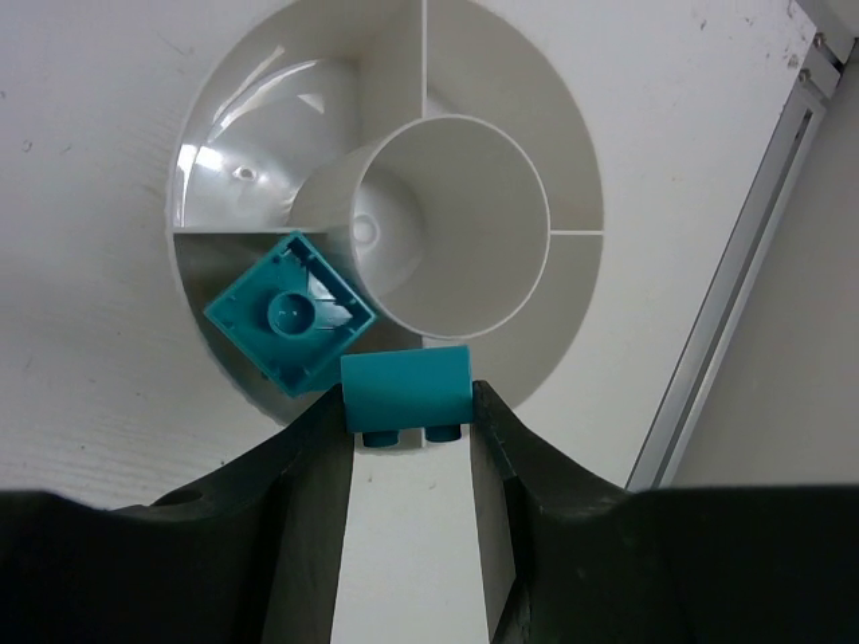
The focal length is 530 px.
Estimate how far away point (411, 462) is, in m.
0.287
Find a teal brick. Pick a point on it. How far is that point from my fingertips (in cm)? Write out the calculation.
Where the fingertips would meet: at (413, 394), depth ~ 14.9 cm
Teal brick: at (406, 391), depth ~ 13.4 cm
Forward = object depth - fingertip depth = 13.4 - 14.9 = -1.5 cm
Right of the fingertips ~ -0.1 cm
Down from the fingertips ~ -0.3 cm
Distance = sqrt(forward**2 + right**2 + down**2) = sqrt((-1.5)**2 + (-0.1)**2 + (-0.3)**2) = 1.5 cm
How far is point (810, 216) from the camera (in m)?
0.405
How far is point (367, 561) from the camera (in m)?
0.285
